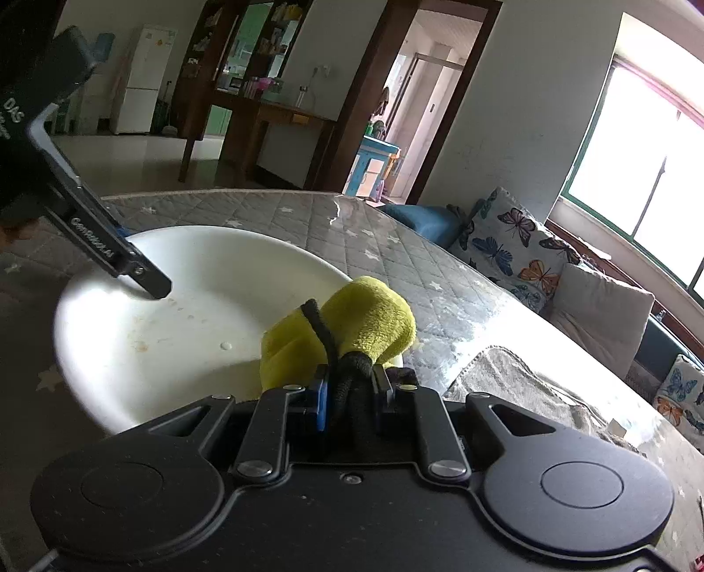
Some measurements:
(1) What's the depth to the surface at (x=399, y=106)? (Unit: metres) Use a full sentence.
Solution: The camera sees the surface at (x=399, y=106) at a depth of 3.642m.
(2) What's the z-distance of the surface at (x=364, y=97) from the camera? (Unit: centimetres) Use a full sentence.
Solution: The surface at (x=364, y=97) has a depth from the camera of 218.5cm.
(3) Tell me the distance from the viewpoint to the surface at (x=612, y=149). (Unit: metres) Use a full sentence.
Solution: Measured from the camera, the surface at (x=612, y=149) is 1.756m away.
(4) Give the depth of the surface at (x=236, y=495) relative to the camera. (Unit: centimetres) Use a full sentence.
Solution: The surface at (x=236, y=495) sits 4.8cm from the camera.
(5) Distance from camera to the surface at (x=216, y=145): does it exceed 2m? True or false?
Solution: true
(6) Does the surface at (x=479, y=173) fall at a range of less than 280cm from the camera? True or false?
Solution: true
